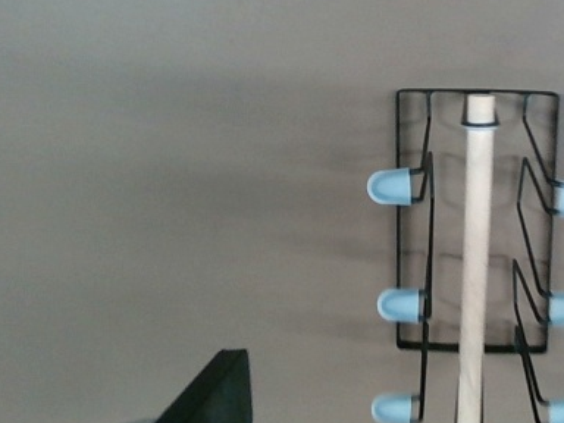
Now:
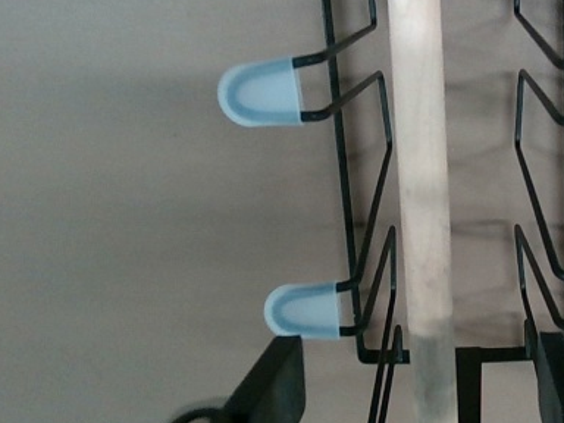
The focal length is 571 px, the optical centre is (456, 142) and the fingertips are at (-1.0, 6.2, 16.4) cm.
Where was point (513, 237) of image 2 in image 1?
[511, 267]
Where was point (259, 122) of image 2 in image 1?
[386, 201]
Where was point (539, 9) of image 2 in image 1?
[539, 116]
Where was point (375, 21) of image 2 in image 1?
[429, 118]
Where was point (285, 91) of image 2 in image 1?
[403, 186]
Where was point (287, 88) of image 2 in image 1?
[404, 185]
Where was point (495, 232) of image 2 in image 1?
[499, 263]
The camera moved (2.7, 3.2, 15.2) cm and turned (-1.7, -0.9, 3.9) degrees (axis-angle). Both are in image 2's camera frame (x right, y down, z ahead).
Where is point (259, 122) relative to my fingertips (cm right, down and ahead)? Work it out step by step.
In image 1: (386, 201)
Lens distortion: small
Corrected for the turn = (386, 201) rotated by (1.7, 0.9, -3.9) degrees = (399, 188)
Shift in x = 399 - 259 = 140 px
Pixels from centre = 399 - 456 = -57 px
Depth = (focal length * move right - pixels from centre * move ahead) / shift = (571 * 2.7 - (-57) * 15.2) / 140 = (1541.7 - (-866.4)) / 140 = 2408.1 / 140 = 17.2 cm
Right of the camera = (x - centre x) * depth / focal length = (259 - 456) * 17.2 / 571 = -5.9 cm
Down from the camera = (y - centre y) * depth / focal length = (122 - 142) * 17.2 / 571 = -0.6 cm
From the fingertips = (right, down, depth) - fingertips = (-5.9, -0.6, 17.2) - (-1.0, 6.2, 16.4) = (-4.9, -6.8, 0.8) cm
Between the fingers? no
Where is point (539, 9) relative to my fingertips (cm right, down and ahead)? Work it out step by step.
In image 1: (539, 116)
Lens distortion: small
Corrected for the turn = (539, 116) rotated by (1.7, 0.9, -3.9) degrees = (546, 93)
Shift in y = 93 - 9 = 84 px
Pixels from centre = 93 - 142 = -49 px
Depth = (focal length * move down - pixels from centre * move ahead) / shift = (571 * 3.2 - (-49) * 15.2) / 84 = (1827.2 - (-744.8)) / 84 = 2572 / 84 = 30.6 cm
Right of the camera = (x - centre x) * depth / focal length = (539 - 456) * 30.6 / 571 = 4.4 cm
Down from the camera = (y - centre y) * depth / focal length = (9 - 142) * 30.6 / 571 = -7.1 cm
From the fingertips = (right, down, depth) - fingertips = (4.4, -7.1, 30.6) - (-1.0, 6.2, 16.4) = (5.4, -13.3, 14.2) cm
Between the fingers? no
